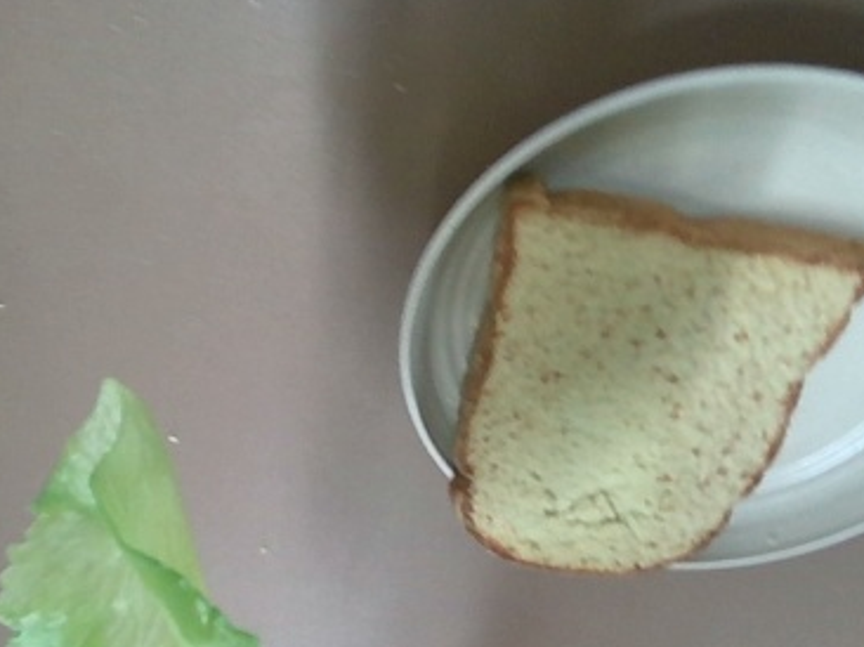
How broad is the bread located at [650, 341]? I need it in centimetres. 10.5 cm
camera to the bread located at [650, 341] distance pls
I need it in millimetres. 284 mm
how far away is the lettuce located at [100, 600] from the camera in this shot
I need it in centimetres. 16.8 cm
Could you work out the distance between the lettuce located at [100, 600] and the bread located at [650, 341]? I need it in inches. 7.4 in
